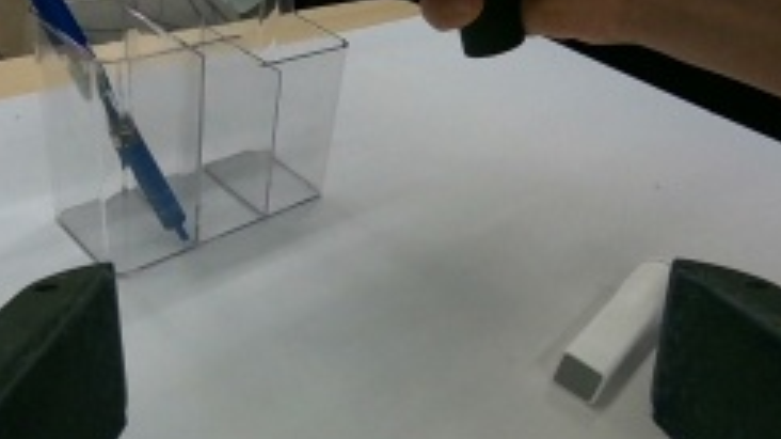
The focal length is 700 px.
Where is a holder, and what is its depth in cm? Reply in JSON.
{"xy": [225, 81], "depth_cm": 28.2}
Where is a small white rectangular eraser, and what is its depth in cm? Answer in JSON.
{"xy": [616, 338], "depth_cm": 28.6}
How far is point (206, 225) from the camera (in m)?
0.322
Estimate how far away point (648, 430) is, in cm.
27.6
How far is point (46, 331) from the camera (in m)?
0.075
